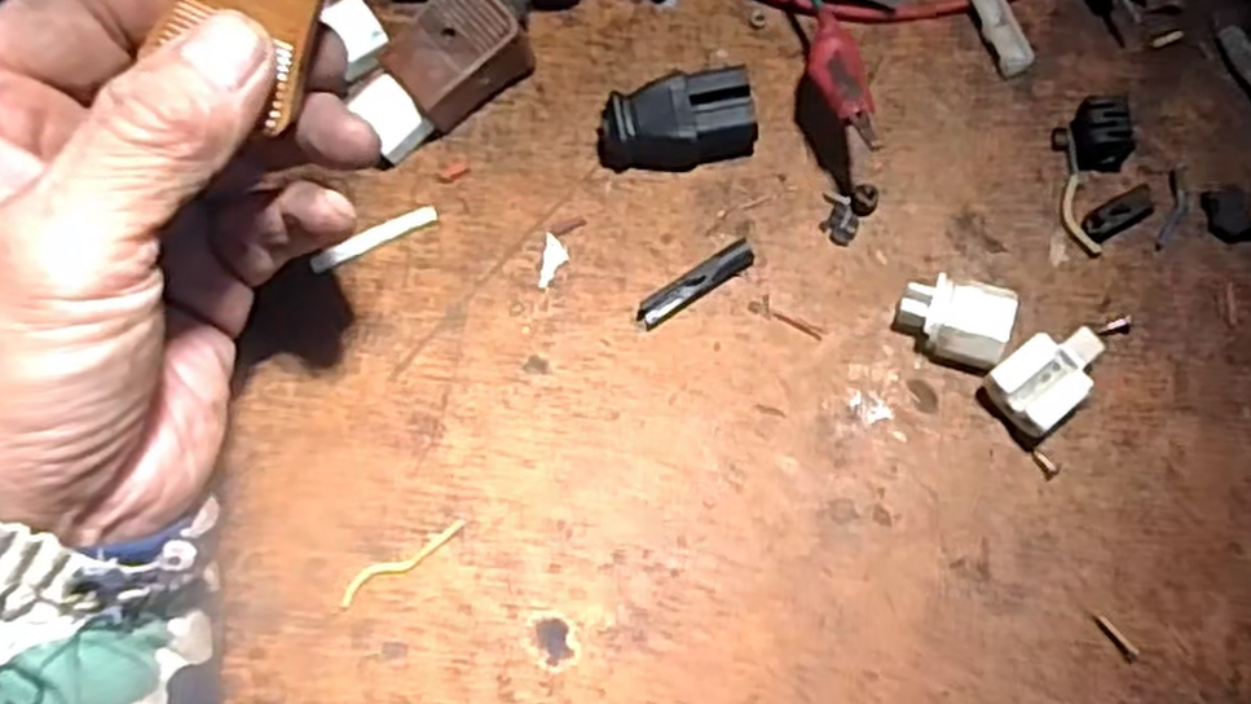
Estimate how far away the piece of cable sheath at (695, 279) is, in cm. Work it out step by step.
Edge pixels: (636, 321), (753, 248)
True size ≈ 4.2 cm
Apparent size = √((753 − 636)² + (321 − 248)²) = 138 px
Focal length ≈ 1000 px
Depth = focal length × true size / apparent size = 1000 × 4.2 / 138 = 30.4 cm
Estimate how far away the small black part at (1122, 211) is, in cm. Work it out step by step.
Edge pixels: (1085, 233), (1152, 195)
True size ≈ 2.3 cm
Apparent size = √((1152 − 1085)² + (233 − 195)²) = 77 px
Depth = focal length × true size / apparent size = 1000 × 2.3 / 77 = 29.9 cm
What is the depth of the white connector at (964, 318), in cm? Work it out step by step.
Edge pixels: (896, 309), (1013, 335)
True size ≈ 3.5 cm
Apparent size = √((1013 − 896)² + (335 − 309)²) = 120 px
Depth = focal length × true size / apparent size = 1000 × 3.5 / 120 = 29.2 cm
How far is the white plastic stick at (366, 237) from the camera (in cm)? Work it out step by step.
Edge pixels: (310, 267), (436, 211)
True size ≈ 4.3 cm
Apparent size = √((436 − 310)² + (267 − 211)²) = 138 px
Depth = focal length × true size / apparent size = 1000 × 4.3 / 138 = 31.2 cm
